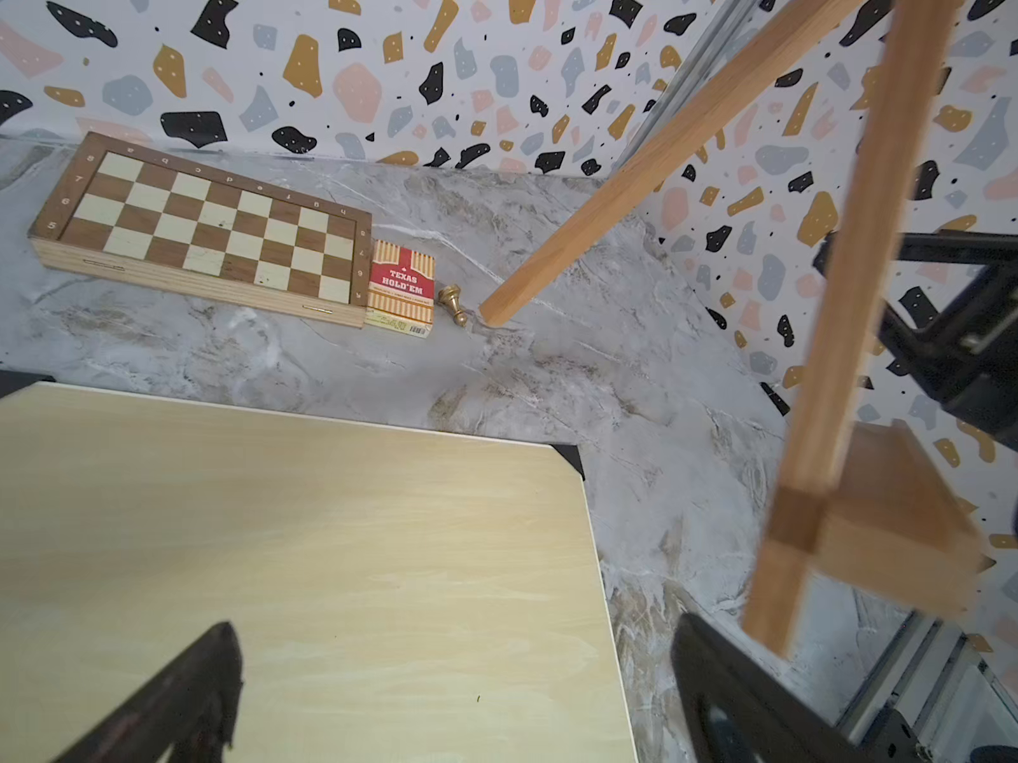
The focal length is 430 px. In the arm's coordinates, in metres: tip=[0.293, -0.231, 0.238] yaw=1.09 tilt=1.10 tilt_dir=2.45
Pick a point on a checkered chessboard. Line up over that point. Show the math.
Checkered chessboard: pixel (151, 213)
Going straight down, the gripper lands at: (326, 679)
Gap right in the image ≈ -0.189 m
Gap up in the image ≈ 0.294 m
Image right, in the arm's axes = (cos(yaw), sin(yaw)) = (cos(1.09), sin(1.09)) = (0.462, 0.887)
Image up, in the arm's axes = (-sin(yaw), cos(yaw)) = (-0.887, 0.462)
Move = gap right * image right + gap up * image up = -0.189 * (0.462, 0.887) + 0.294 * (-0.887, 0.462) = (-0.348, -0.032) m
New position = tip + move = (0.293, -0.231) + (-0.348, -0.032) = (-0.055, -0.263) m
Length of the move = sqrt((-0.348)^2 + (-0.032)^2) = 0.349 m
Lined up to begin with (within 0.02 m)? 0.349 >= 0.02, so no
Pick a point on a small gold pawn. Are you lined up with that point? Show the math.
Small gold pawn: pixel (448, 297)
Going straight down, the gripper lands at: (326, 679)
Gap right in the image ≈ 0.069 m
Gap up in the image ≈ 0.316 m
Image right, in the arm's axes = (cos(yaw), sin(yaw)) = (cos(1.09), sin(1.09)) = (0.462, 0.887)
Image up, in the arm's axes = (-sin(yaw), cos(yaw)) = (-0.887, 0.462)
Move = gap right * image right + gap up * image up = 0.069 * (0.462, 0.887) + 0.316 * (-0.887, 0.462) = (-0.248, 0.207) m
New position = tip + move = (0.293, -0.231) + (-0.248, 0.207) = (0.045, -0.024) m
Length of the move = sqrt((-0.248)^2 + 0.207^2) = 0.323 m
Lined up (within 0.02 m)? 0.323 >= 0.02, so no
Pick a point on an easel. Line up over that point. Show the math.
Easel: pixel (868, 520)
Going straight down, the gripper lands at: (326, 679)
Gap right in the image ≈ 0.110 m
Gap up in the image ≈ 0.028 m
Image right, in the arm's axes = (cos(yaw), sin(yaw)) = (cos(1.09), sin(1.09)) = (0.462, 0.887)
Image up, in the arm's axes = (-sin(yaw), cos(yaw)) = (-0.887, 0.462)
Move = gap right * image right + gap up * image up = 0.110 * (0.462, 0.887) + 0.028 * (-0.887, 0.462) = (0.026, 0.111) m
New position = tip + move = (0.293, -0.231) + (0.026, 0.111) = (0.319, -0.120) m
Length of the move = sqrt(0.026^2 + 0.111^2) = 0.114 m
Lined up to begin with (within 0.02 m)? 0.114 >= 0.02, so no
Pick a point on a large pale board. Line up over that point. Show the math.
Large pale board: pixel (388, 554)
Going straight down, the gripper lands at: (326, 679)
Gap right in the image ≈ 0.032 m
Gap up in the image ≈ 0.074 m
Image right, in the arm's axes = (cos(yaw), sin(yaw)) = (cos(1.09), sin(1.09)) = (0.462, 0.887)
Image up, in the arm's axes = (-sin(yaw), cos(yaw)) = (-0.887, 0.462)
Move = gap right * image right + gap up * image up = 0.032 * (0.462, 0.887) + 0.074 * (-0.887, 0.462) = (-0.051, 0.063) m
New position = tip + move = (0.293, -0.231) + (-0.051, 0.063) = (0.242, -0.168) m
Length of the move = sqrt((-0.051)^2 + 0.063^2) = 0.081 m
Lined up to begin with (within 0.02 m)? 0.081 >= 0.02, so no
